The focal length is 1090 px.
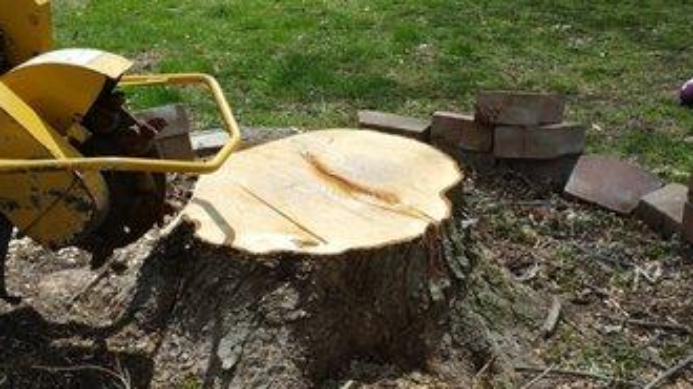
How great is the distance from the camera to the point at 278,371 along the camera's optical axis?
3597 millimetres

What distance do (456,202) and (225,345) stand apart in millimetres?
1141

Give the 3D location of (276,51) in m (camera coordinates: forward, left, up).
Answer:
(8.06, 0.52, 1.05)

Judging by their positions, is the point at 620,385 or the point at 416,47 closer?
the point at 620,385

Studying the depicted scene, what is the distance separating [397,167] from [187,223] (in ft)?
3.01

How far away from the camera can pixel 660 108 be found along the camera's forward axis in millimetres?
6824

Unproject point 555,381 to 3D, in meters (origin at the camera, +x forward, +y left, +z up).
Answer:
(3.85, -0.74, -0.66)

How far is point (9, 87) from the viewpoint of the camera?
141 inches

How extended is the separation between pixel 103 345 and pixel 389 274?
1078 mm

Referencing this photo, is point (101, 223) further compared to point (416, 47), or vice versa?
point (416, 47)

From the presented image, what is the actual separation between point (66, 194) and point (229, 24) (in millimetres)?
5840

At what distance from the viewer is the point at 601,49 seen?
8.26m

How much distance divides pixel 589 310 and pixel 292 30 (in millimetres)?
4915

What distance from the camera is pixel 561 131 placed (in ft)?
17.0

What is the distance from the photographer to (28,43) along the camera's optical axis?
393 cm

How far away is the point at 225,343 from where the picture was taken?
3.66m

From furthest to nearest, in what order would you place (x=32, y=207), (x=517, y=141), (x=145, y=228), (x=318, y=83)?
1. (x=318, y=83)
2. (x=517, y=141)
3. (x=145, y=228)
4. (x=32, y=207)

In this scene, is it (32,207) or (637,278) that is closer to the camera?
(32,207)

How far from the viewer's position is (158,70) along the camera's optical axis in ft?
25.3

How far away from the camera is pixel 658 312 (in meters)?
4.33

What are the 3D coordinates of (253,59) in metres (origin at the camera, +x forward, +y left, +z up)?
(7.80, 0.67, 0.95)

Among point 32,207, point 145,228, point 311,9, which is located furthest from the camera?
point 311,9

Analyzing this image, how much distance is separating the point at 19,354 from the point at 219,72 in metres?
3.93
